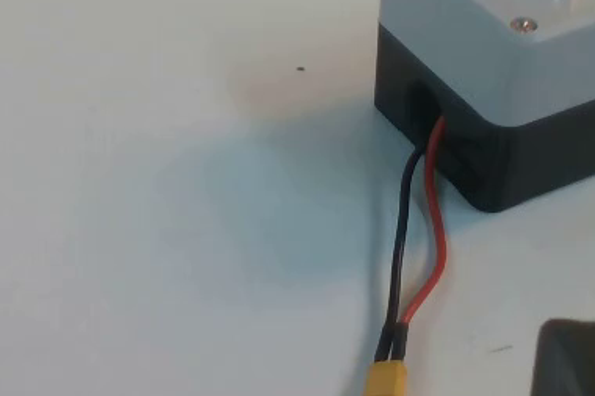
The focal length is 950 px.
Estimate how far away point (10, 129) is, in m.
0.348
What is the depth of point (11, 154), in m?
0.337
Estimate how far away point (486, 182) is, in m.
0.298
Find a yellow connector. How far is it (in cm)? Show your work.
Pixel: (384, 392)
Edges: (366, 384), (405, 386)
Size in the image = √((405 - 366)² + (386 - 384)²) = 39 px
Physical size ≈ 1.0 cm
Depth = focal length × physical size / size in the image = 950 × 1.0 / 39 = 24.4 cm
